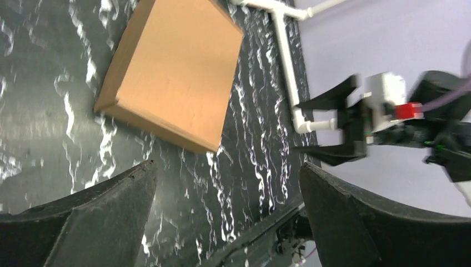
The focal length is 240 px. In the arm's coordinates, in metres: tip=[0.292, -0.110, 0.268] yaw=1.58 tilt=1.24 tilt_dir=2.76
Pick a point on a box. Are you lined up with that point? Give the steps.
Box: pixel (165, 92)
Spot straight below the gripper: (87, 172)
Offset right in the picture ≈ 0.070 m
Offset up in the picture ≈ 0.116 m
Picture right, in the arm's axes = (cos(yaw), sin(yaw)) = (cos(1.58), sin(1.58)) = (-0.009, 1.000)
Picture up, in the arm's axes = (-sin(yaw), cos(yaw)) = (-1.000, -0.009)
Move = offset right × picture right + offset up × picture up = 0.070 × (-0.009, 1.000) + 0.116 × (-1.000, -0.009) = (-0.117, 0.069) m
Goal = tip + move = (0.292, -0.110) + (-0.117, 0.069) = (0.175, -0.041) m
Length of the move = √((-0.117)² + 0.069²) = 0.136 m
Lined up (within 0.02 m)? 0.136 ≥ 0.02, so no
